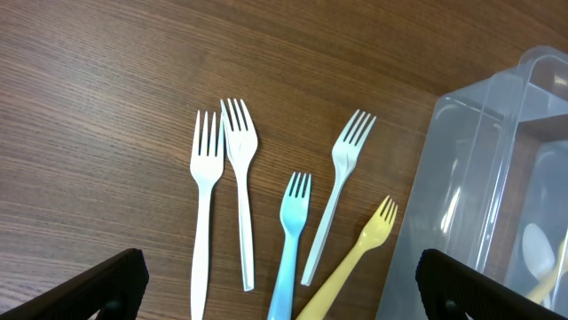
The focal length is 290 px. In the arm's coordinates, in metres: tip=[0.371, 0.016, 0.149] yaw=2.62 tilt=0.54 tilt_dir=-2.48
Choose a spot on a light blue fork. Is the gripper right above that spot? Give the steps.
Light blue fork: at (296, 196)
Spot straight below the gripper: (241, 206)
Offset right in the image ≈ 0.049 m
Offset up in the image ≈ 0.009 m
Image right, in the arm's axes = (cos(yaw), sin(yaw)) = (cos(2.62), sin(2.62)) = (-0.867, 0.498)
Image up, in the arm's axes = (-sin(yaw), cos(yaw)) = (-0.498, -0.867)
Move = offset right * image right + offset up * image up = 0.049 * (-0.867, 0.498) + 0.009 * (-0.498, -0.867) = (-0.047, 0.017) m
New position = tip + move = (0.371, 0.016) + (-0.047, 0.017) = (0.324, 0.033) m
Length of the move = sqrt((-0.047)^2 + 0.017^2) = 0.050 m
Lined up (within 0.02 m)? 0.050 >= 0.02, so no
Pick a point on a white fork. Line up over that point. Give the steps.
White fork: at (241, 133)
Spot straight below the gripper: (241, 206)
Offset right in the image ≈ -0.001 m
Offset up in the image ≈ 0.063 m
Image right, in the arm's axes = (cos(yaw), sin(yaw)) = (cos(2.62), sin(2.62)) = (-0.867, 0.498)
Image up, in the arm's axes = (-sin(yaw), cos(yaw)) = (-0.498, -0.867)
Move = offset right * image right + offset up * image up = -0.001 * (-0.867, 0.498) + 0.063 * (-0.498, -0.867) = (-0.031, -0.055) m
New position = tip + move = (0.371, 0.016) + (-0.031, -0.055) = (0.340, -0.039) m
Length of the move = sqrt((-0.031)^2 + (-0.055)^2) = 0.063 m
Already lined up (within 0.02 m)? 0.063 >= 0.02, so no
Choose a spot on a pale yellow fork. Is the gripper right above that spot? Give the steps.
Pale yellow fork: at (377, 228)
Spot straight below the gripper: (241, 206)
Offset right in the image ≈ 0.128 m
Offset up in the image ≈ -0.021 m
Image right, in the arm's axes = (cos(yaw), sin(yaw)) = (cos(2.62), sin(2.62)) = (-0.867, 0.498)
Image up, in the arm's axes = (-sin(yaw), cos(yaw)) = (-0.498, -0.867)
Move = offset right * image right + offset up * image up = 0.128 * (-0.867, 0.498) + (-0.021) * (-0.498, -0.867) = (-0.101, 0.082) m
New position = tip + move = (0.371, 0.016) + (-0.101, 0.082) = (0.270, 0.098) m
Length of the move = sqrt((-0.101)^2 + 0.082^2) = 0.130 m
Lined up (within 0.02 m)? 0.130 >= 0.02, so no
